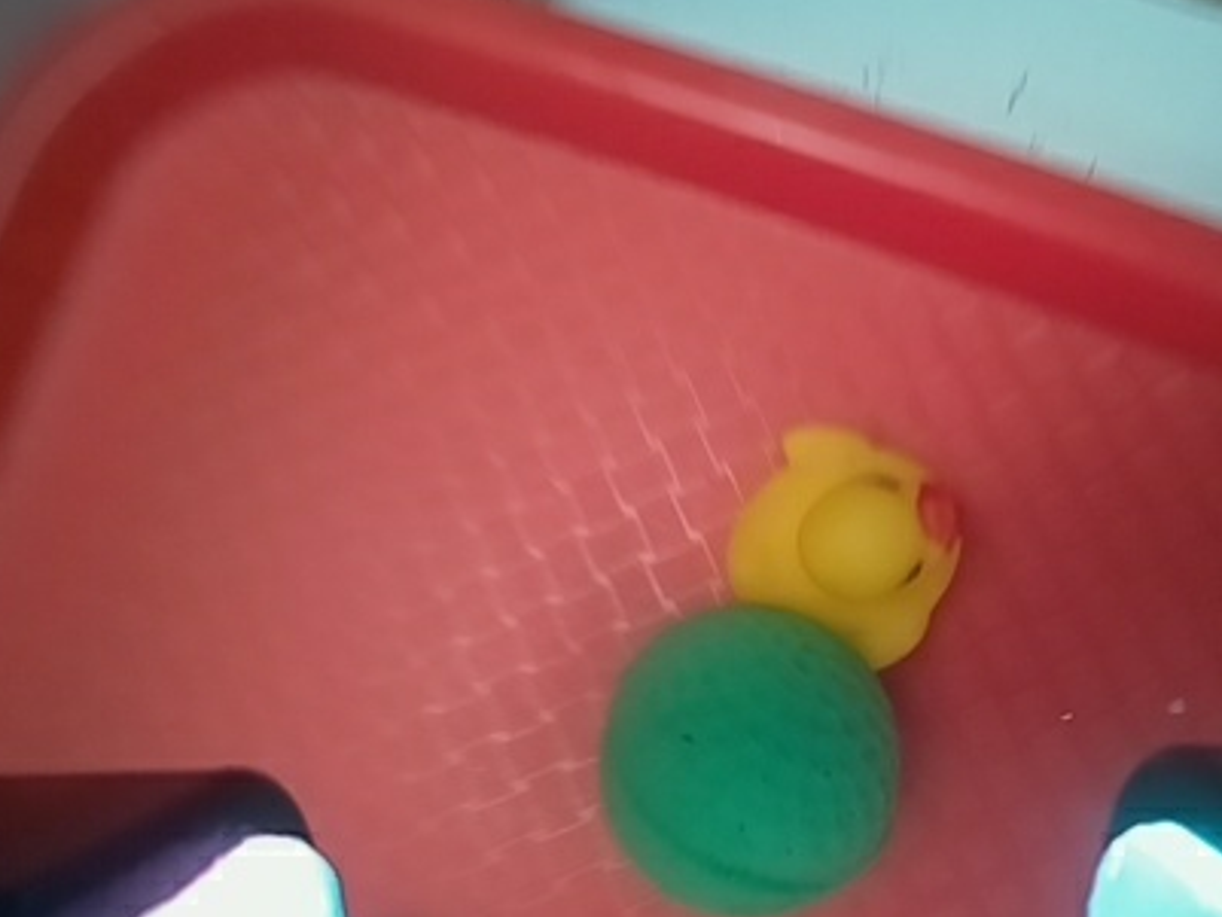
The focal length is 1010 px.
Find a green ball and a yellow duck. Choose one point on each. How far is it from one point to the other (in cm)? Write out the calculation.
Green ball: pixel (751, 738), depth ≈ 12.5 cm
Yellow duck: pixel (845, 543), depth ≈ 13.3 cm
Gap in the image plane ≈ 2.7 cm
Depth gap = 13.3 - 12.5 = 0.8 cm
Straight-line distance = √(gap in the image plane² + depth gap²) = √(2.7² + 0.8²) = 2.8 cm
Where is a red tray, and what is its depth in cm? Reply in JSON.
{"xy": [379, 315], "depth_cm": 17.3}
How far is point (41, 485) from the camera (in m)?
0.18
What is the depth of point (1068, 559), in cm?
15.6
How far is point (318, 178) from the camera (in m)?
0.18
